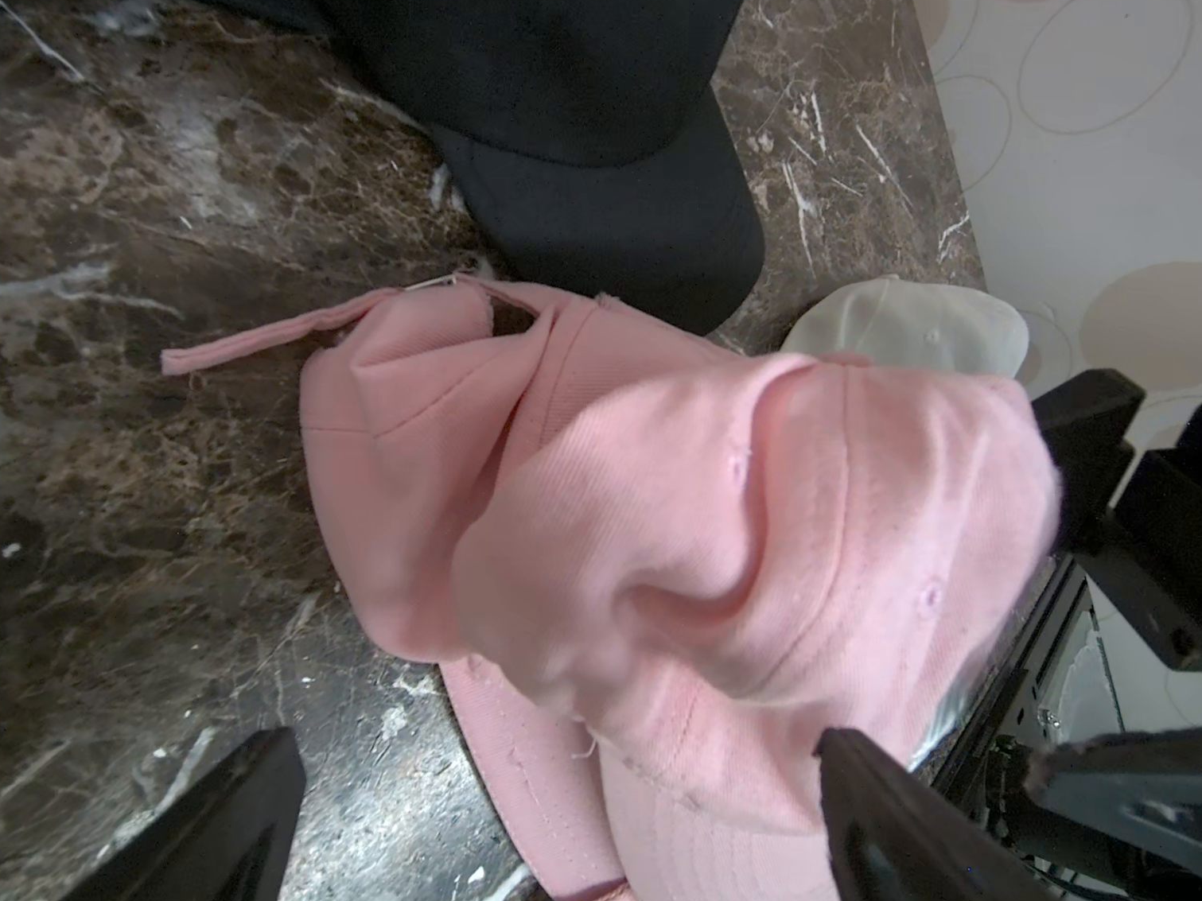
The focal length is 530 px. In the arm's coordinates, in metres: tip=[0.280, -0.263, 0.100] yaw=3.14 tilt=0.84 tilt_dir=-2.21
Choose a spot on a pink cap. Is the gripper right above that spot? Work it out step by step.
Pink cap: pixel (697, 553)
Spot straight below the gripper: (399, 664)
Gap right in the image ~ 0.019 m
Gap up in the image ~ 0.033 m
Image right, in the arm's axes = (cos(yaw), sin(yaw)) = (cos(3.14), sin(3.14)) = (-1.000, 0.002)
Image up, in the arm's axes = (-sin(yaw), cos(yaw)) = (-0.002, -1.000)
Move = gap right * image right + gap up * image up = 0.019 * (-1.000, 0.002) + 0.033 * (-0.002, -1.000) = (-0.019, -0.033) m
New position = tip + move = (0.280, -0.263) + (-0.019, -0.033) = (0.261, -0.296) m
Length of the move = sqrt((-0.019)**2 + (-0.033)**2) = 0.038 m
Lined up (within 0.02 m)? 0.038 >= 0.02, so no
